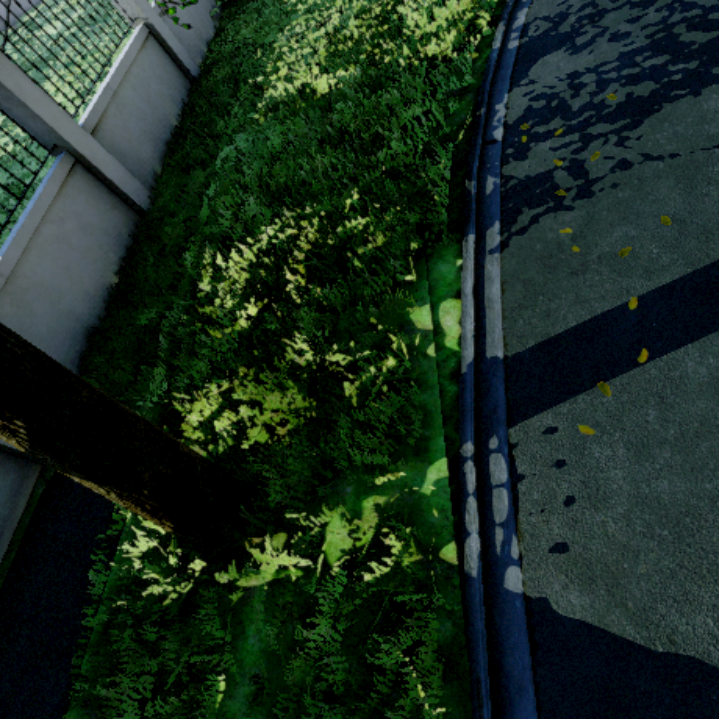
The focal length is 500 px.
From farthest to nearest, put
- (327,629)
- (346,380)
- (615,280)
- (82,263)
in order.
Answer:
(82,263)
(346,380)
(615,280)
(327,629)

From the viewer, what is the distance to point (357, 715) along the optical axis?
2.93 metres

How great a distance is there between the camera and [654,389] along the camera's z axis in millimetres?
2933

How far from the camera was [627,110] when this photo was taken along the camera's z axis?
4094 mm

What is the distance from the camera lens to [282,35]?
843 cm

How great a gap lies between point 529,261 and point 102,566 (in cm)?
406

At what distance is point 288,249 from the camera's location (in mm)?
5054

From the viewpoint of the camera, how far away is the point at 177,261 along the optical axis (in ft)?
21.2

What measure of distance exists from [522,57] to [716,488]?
4.90 m

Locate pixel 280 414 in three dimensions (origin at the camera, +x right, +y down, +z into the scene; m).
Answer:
(-0.58, 0.41, 3.94)

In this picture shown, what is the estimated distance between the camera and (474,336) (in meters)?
3.75

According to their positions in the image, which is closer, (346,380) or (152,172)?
(346,380)

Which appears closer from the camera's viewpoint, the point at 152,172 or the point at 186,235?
the point at 186,235

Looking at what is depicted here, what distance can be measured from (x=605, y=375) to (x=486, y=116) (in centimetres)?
330

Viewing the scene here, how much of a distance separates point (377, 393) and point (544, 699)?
6.97 ft

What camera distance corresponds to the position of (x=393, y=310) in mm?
4215

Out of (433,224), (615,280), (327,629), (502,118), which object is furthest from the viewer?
(502,118)

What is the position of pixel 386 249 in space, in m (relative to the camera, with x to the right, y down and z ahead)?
(0.27, -1.03, 4.56)

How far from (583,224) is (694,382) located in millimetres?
1532

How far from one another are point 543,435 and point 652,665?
1253 mm

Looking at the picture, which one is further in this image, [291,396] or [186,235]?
[186,235]

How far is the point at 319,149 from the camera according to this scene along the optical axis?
608 centimetres

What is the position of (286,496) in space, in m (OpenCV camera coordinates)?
(-0.48, 0.93, 3.63)
